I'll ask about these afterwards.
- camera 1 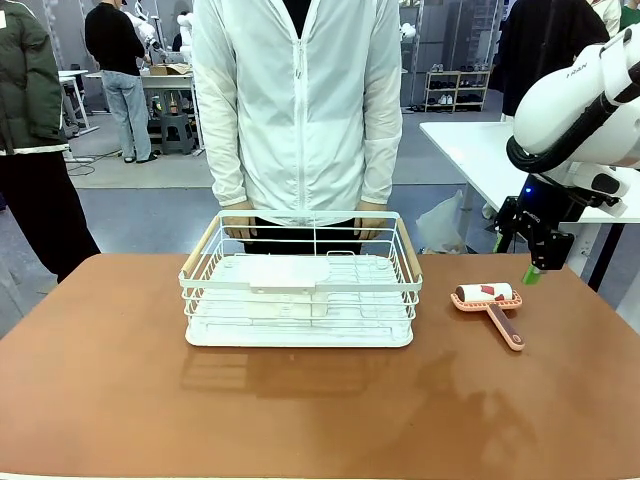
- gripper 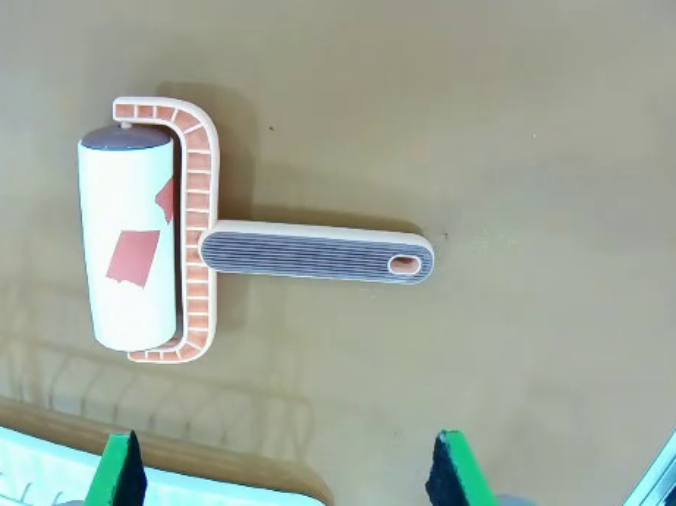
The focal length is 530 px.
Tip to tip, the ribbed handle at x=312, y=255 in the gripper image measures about 11.1 cm.
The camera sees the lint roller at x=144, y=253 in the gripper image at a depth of 23.5 cm.
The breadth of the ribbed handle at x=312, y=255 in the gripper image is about 2.5 cm.
